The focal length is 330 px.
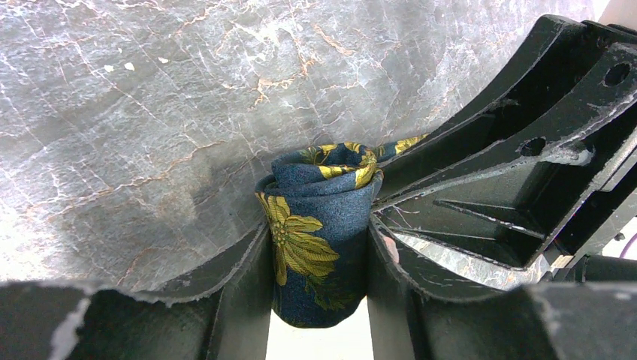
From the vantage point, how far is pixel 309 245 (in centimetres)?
11.7

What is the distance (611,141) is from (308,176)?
4.34 inches

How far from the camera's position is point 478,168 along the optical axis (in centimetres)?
13.5

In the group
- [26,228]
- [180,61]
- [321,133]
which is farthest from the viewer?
[321,133]

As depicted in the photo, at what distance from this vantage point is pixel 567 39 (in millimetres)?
139

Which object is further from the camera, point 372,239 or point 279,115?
point 279,115

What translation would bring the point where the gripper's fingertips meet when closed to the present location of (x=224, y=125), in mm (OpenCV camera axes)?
(-44, -45, 2)

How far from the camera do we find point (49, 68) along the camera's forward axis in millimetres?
114

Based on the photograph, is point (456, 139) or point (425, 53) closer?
point (456, 139)

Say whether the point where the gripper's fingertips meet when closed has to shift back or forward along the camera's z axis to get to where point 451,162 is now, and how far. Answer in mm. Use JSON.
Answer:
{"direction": "forward", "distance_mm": 25}

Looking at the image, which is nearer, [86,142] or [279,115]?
[86,142]

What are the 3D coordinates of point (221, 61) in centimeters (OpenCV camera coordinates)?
(-4.8, -5.6, 15.1)

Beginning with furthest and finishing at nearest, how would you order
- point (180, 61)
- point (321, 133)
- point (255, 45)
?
point (321, 133)
point (255, 45)
point (180, 61)

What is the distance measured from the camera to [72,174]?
11.7 centimetres

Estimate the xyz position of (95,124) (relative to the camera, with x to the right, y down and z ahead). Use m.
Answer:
(-0.086, -0.022, 0.121)

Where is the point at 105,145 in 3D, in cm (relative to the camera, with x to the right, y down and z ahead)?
(-8.3, -1.3, 12.3)

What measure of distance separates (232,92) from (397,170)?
9.5 cm

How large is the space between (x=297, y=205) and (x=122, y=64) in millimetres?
90

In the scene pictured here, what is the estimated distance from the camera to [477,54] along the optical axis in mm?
293

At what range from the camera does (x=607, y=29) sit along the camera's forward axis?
0.129 meters

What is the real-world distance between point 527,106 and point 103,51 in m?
0.186

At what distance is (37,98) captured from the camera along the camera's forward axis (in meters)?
0.111

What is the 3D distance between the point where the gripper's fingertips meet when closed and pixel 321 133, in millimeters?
58

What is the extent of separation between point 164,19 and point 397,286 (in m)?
0.140

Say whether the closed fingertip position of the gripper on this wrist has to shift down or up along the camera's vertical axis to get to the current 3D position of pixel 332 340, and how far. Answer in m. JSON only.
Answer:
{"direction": "down", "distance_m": 0.074}

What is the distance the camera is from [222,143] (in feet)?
0.495

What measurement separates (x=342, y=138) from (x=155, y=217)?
0.110 m
